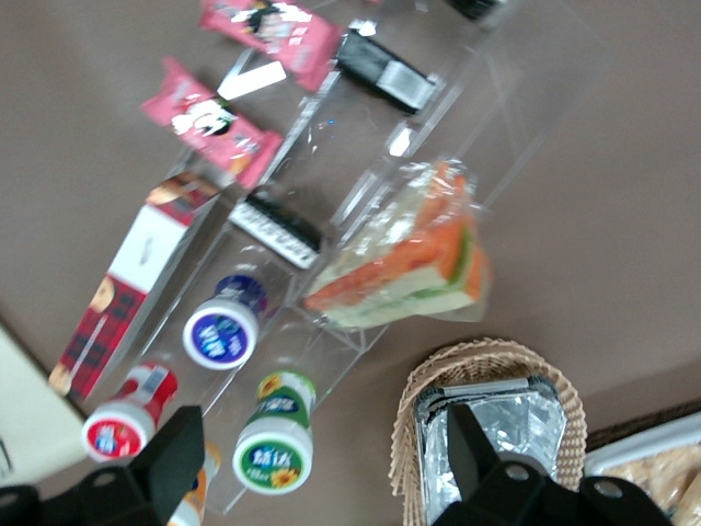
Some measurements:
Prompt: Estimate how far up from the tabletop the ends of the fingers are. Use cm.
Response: 33.4

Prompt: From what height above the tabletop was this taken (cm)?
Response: 46.4

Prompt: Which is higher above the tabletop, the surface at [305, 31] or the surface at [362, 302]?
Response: surface at [362, 302]

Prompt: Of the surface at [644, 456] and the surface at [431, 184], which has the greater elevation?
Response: surface at [431, 184]

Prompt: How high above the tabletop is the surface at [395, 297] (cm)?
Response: 22.4

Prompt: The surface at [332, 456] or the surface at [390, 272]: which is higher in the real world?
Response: surface at [390, 272]

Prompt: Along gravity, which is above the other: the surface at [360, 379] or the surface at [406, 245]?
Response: surface at [406, 245]

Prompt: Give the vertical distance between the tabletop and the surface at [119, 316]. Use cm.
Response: 11.2

